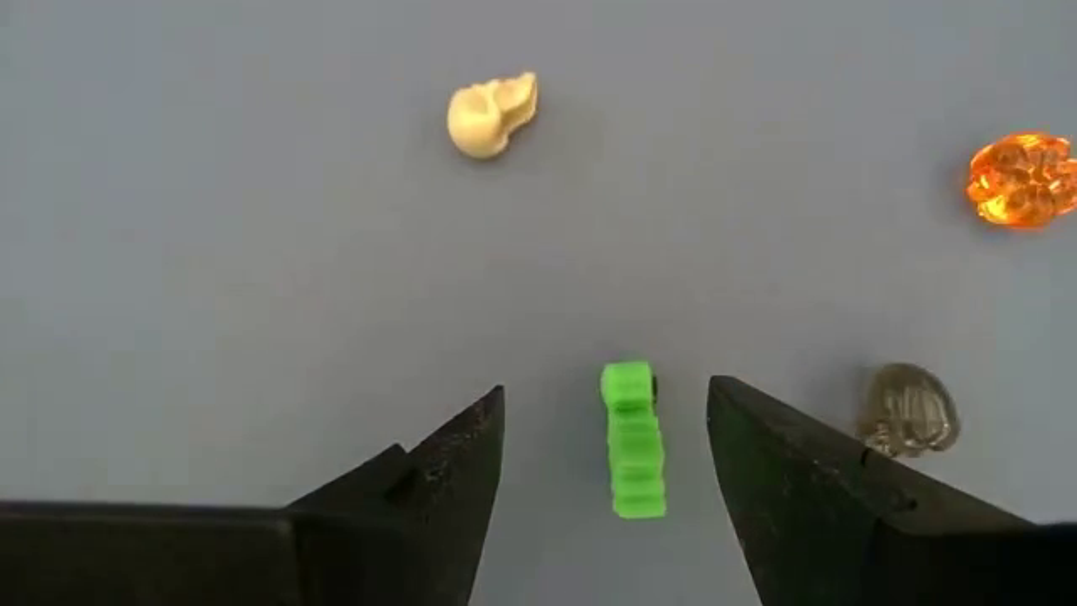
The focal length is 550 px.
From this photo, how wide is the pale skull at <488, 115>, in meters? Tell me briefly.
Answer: Just about 0.016 m.
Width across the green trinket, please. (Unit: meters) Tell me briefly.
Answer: Best guess: 0.012 m.
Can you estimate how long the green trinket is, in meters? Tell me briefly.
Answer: It comes to about 0.034 m.
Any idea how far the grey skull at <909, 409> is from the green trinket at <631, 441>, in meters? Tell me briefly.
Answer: Looks like 0.063 m.
